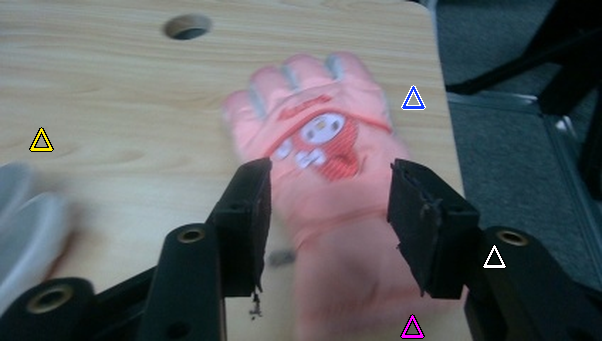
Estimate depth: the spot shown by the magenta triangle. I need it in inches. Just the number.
6.2
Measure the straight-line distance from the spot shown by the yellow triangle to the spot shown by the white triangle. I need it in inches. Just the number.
11.4
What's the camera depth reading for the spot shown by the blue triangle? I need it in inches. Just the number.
10.1
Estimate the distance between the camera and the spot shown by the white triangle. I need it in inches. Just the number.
2.4
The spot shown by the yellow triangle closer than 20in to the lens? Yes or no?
yes
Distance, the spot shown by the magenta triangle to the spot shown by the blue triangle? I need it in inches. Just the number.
6.9
